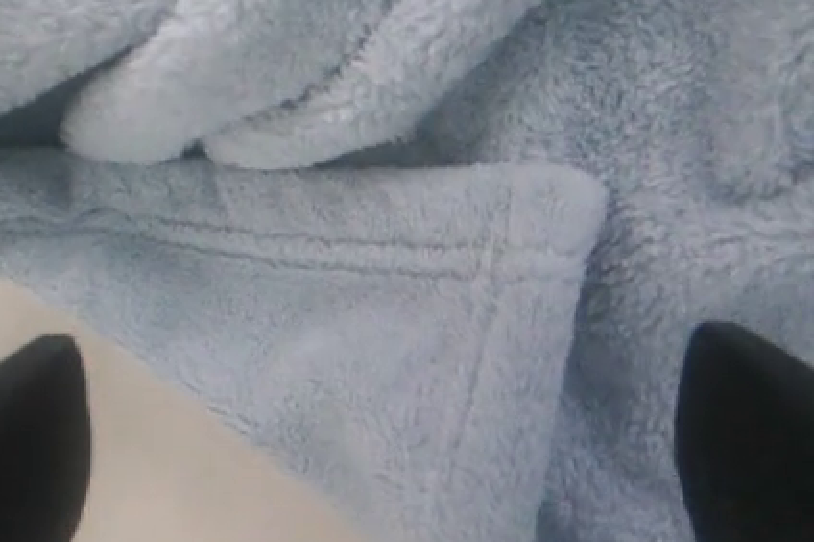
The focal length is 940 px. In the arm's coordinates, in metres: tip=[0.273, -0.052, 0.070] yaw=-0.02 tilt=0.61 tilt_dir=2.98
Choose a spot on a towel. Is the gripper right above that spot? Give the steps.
Towel: at (427, 289)
Going straight down, the gripper lands at: (628, 258)
Error right in the image ~ -0.041 m
Error up in the image ~ -0.014 m
Image right, in the arm's axes = (cos(yaw), sin(yaw)) = (cos(-0.02), sin(-0.02)) = (1.000, -0.020)
Image up, in the arm's axes = (-sin(yaw), cos(yaw)) = (0.020, 1.000)
Move = error right * image right + error up * image up = -0.041 * (1.000, -0.020) + (-0.014) * (0.020, 1.000) = (-0.041, -0.013) m
Target = tip + move = (0.273, -0.052) + (-0.041, -0.013) = (0.232, -0.065) m
Length of the move = sqrt((-0.041)**2 + (-0.013)**2) = 0.043 m
Lined up (within 0.02 m)? 0.043 >= 0.02, so no
